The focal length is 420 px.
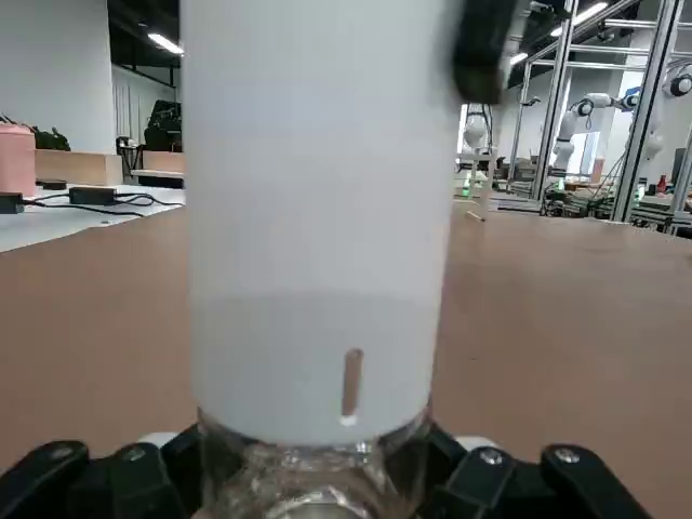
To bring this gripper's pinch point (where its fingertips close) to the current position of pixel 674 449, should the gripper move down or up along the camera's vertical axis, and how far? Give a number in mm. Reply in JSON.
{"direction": "down", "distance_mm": 41}

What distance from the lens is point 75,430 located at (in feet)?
0.62

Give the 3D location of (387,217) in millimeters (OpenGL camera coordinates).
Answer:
(8, 9, -82)

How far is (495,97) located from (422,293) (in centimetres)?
4.2

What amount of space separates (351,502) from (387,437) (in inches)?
0.69

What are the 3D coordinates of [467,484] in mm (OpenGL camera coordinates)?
(26, -48, -90)

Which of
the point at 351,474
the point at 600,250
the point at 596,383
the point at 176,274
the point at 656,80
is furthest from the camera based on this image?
the point at 656,80

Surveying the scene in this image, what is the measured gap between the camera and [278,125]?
0.245ft

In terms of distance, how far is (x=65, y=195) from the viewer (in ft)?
2.99

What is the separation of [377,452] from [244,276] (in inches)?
2.02

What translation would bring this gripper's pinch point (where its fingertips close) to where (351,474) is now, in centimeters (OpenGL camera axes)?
(0.9, 0.3, 6.0)

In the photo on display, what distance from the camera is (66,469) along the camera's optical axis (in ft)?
0.30

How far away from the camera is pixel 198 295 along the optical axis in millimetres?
93

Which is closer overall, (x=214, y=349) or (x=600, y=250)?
(x=214, y=349)

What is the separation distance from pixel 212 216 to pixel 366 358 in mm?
43

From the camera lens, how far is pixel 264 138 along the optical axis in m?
0.08

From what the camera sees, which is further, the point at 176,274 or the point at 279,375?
the point at 176,274

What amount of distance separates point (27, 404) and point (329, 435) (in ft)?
0.63

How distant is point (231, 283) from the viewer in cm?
8.5

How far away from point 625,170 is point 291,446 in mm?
1539

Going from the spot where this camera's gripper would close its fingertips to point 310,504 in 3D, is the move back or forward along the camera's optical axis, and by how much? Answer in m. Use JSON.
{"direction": "back", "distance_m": 0.061}

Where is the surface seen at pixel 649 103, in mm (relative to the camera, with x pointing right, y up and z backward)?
(899, 484, -1240)

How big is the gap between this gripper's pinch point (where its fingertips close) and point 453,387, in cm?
12.1

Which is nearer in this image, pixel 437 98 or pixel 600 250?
pixel 437 98

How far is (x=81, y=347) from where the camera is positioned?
0.26 meters

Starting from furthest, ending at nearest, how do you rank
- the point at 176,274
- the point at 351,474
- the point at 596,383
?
1. the point at 176,274
2. the point at 596,383
3. the point at 351,474

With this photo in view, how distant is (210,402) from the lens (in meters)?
0.10
